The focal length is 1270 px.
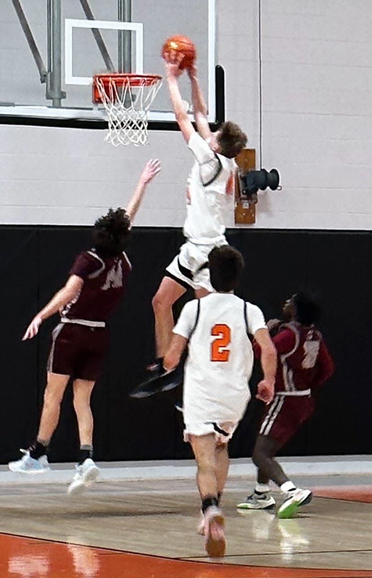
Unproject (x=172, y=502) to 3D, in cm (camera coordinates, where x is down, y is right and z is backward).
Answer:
(178, -11, -1067)

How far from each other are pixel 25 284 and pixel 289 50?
4.02 metres

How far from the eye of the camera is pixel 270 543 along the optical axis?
7.91 m

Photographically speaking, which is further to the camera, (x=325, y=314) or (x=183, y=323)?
(x=325, y=314)

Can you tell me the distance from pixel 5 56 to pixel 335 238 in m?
4.21

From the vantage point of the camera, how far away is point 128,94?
1205 cm

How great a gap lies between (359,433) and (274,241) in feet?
7.79

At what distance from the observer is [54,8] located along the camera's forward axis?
1246 centimetres

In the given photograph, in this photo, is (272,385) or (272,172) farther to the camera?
(272,172)

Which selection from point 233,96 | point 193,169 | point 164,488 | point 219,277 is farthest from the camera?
point 233,96

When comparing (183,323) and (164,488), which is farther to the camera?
(164,488)

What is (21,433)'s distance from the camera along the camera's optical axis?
1305cm

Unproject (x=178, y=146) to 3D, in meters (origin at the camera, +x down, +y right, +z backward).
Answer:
(-1.55, -0.08, -13.84)

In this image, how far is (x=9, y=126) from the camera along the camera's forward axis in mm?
13097

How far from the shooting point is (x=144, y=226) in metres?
13.6

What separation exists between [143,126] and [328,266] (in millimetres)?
2919

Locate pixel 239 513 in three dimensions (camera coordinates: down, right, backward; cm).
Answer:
(170, 41, -964)

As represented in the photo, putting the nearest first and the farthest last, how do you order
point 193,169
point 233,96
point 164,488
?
point 193,169 < point 164,488 < point 233,96

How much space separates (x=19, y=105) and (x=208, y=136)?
3355 millimetres

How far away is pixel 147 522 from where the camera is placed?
358 inches

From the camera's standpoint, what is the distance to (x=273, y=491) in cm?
1151

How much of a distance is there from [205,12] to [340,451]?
5.02m

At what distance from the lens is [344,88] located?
569 inches
